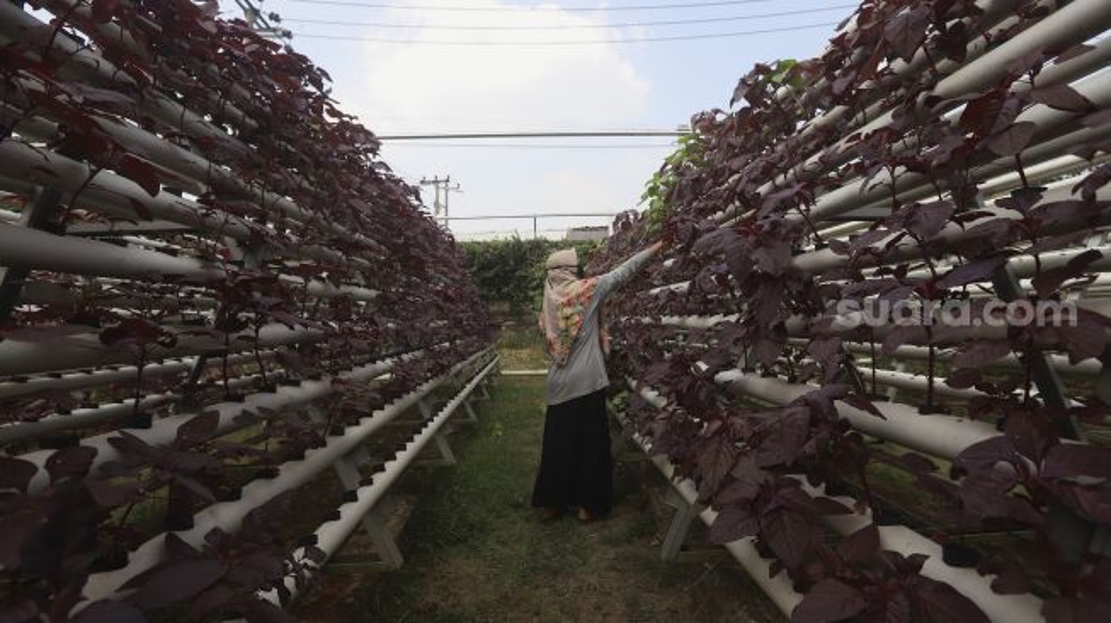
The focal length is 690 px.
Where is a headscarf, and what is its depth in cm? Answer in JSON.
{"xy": [564, 303], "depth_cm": 390.3}
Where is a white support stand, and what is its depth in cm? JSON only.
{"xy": [366, 523], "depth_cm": 282.9}
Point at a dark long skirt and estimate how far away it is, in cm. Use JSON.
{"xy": [575, 457], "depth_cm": 383.6}
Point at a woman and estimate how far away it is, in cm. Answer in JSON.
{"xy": [577, 387], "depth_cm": 385.7}
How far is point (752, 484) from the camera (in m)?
1.70
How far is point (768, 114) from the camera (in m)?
2.49
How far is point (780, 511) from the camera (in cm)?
164.8
